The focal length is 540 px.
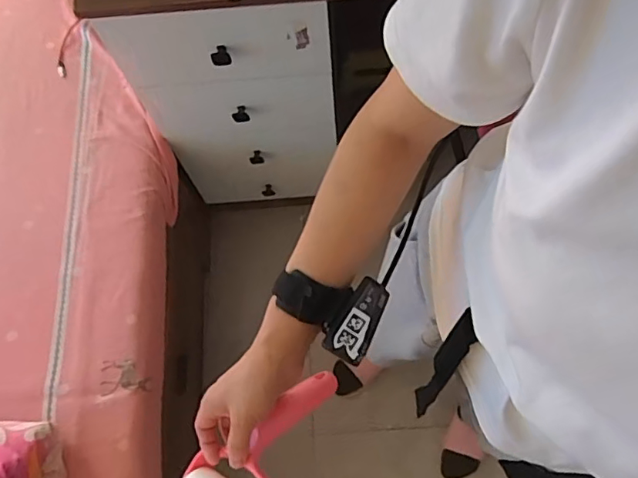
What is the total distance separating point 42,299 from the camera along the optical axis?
3.309ft

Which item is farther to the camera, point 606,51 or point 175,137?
point 175,137

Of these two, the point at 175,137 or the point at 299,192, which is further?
the point at 299,192

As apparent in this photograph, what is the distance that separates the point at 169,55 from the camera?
86.0cm

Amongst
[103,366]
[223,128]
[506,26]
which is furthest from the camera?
[223,128]

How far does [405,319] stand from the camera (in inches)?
24.01

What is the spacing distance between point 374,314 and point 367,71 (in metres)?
1.186

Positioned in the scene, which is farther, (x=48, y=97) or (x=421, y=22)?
(x=48, y=97)

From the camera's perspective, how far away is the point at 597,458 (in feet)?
1.042

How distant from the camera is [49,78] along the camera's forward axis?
1157mm

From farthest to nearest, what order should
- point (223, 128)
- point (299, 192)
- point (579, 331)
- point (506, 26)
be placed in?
1. point (299, 192)
2. point (223, 128)
3. point (579, 331)
4. point (506, 26)

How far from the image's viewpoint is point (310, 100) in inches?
39.57

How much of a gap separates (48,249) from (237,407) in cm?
73.6

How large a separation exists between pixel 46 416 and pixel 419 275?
71.4 centimetres

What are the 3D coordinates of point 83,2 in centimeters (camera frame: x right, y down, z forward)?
(-32.4, -32.7, 75.2)

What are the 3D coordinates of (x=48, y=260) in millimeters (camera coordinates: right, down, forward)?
(-503, 39, 1026)

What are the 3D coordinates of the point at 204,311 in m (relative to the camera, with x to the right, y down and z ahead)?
(-0.291, 0.184, 1.400)

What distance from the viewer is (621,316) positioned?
0.242 m

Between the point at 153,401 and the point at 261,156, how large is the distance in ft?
1.755

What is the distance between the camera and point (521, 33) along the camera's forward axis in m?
0.227

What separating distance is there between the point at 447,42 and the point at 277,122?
821mm

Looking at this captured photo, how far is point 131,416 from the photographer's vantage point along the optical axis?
0.920m

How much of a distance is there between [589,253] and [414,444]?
111.1cm
